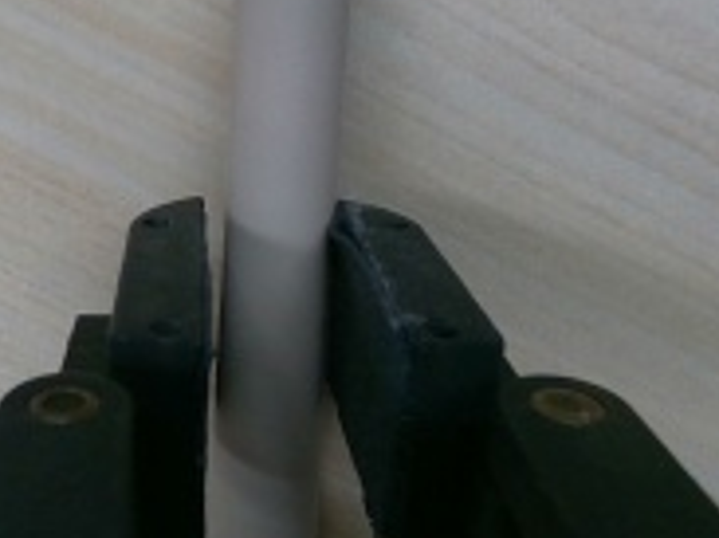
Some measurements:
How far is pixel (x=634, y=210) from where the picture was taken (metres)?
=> 0.122m
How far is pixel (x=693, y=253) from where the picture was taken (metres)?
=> 0.123m
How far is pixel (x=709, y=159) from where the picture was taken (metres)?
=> 0.123m
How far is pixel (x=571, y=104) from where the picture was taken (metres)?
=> 0.121m
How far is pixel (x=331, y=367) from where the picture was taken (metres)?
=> 0.094m
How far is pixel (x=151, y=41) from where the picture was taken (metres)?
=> 0.115m
